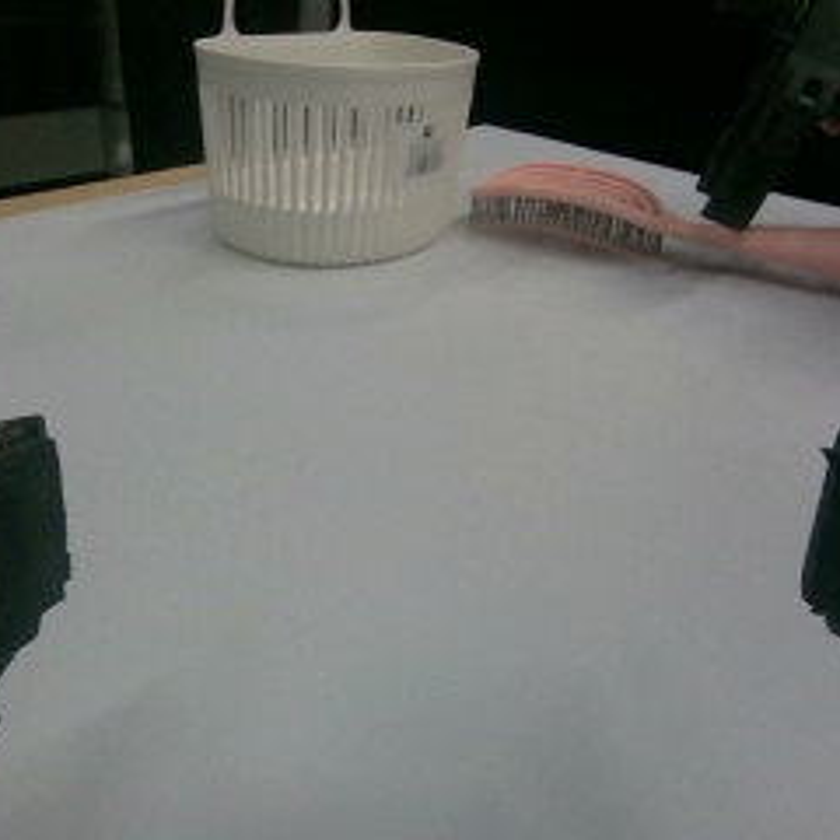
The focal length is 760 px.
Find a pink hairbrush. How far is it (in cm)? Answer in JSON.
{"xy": [579, 201], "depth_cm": 44.4}
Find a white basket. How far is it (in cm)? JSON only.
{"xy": [330, 106], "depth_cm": 35.8}
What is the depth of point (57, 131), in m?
1.79
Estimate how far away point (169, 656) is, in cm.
19.0
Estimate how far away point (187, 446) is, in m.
0.27
